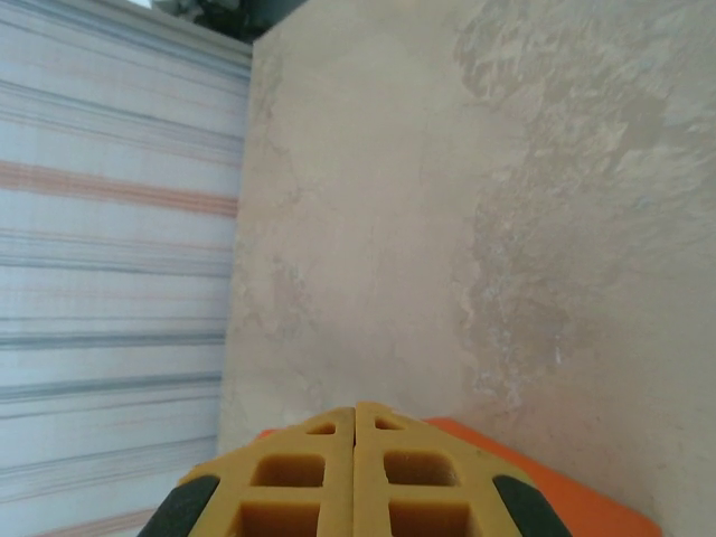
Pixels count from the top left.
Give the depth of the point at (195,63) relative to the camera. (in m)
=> 0.682 meters
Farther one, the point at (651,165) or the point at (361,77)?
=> The point at (361,77)
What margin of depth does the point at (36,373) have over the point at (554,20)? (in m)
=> 0.332 meters
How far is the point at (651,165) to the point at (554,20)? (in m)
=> 0.120 meters
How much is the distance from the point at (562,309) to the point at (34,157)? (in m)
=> 0.667 meters
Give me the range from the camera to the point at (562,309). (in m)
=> 0.267 meters
